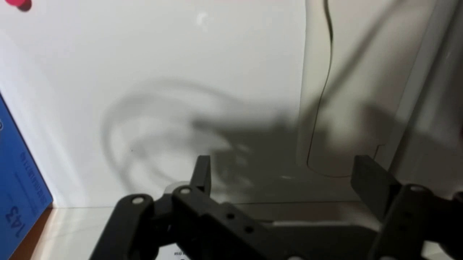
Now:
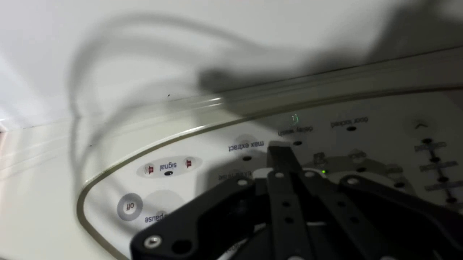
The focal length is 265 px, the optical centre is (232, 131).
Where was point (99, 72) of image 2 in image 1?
[125, 188]
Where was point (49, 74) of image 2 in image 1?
[98, 186]
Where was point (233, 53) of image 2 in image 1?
hidden
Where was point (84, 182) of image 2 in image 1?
hidden
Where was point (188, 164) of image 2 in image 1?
hidden
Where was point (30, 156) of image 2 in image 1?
[72, 226]
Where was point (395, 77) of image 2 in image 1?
[268, 212]
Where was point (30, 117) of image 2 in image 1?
[76, 202]
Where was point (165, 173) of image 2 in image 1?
hidden
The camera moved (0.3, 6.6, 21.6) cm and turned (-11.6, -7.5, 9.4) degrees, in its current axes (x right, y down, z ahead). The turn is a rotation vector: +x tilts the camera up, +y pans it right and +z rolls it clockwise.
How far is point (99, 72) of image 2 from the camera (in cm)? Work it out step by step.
Same point in image 1: (125, 188)
Lens distortion: small
Without the rotation = (125, 188) rotated by (11.6, 7.5, -9.4) degrees = (171, 145)
Disparity in y = 145 − 72 = 73 px
Pixels from centre = 145 − 131 = 14 px
Depth = (focal length × move down − pixels from centre × move ahead) / disparity = (265 × 6.6 − 14 × 21.6) / 73 = (1749 − 302.4) / 73 = 1446.6 / 73 = 19.8 cm
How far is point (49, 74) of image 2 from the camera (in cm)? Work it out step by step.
Same point in image 1: (98, 186)
Lens distortion: small
Without the rotation = (98, 186) rotated by (11.6, 7.5, -9.4) degrees = (147, 147)
Disparity in x = 147 − 49 = 98 px
Pixels from centre = 147 − 232 = -85 px
Depth = (focal length × move right − pixels from centre × move ahead) / disparity = (265 × 0.3 − (-85) × 21.6) / 98 = (79.5 − (-1836)) / 98 = 1915.5 / 98 = 19.5 cm
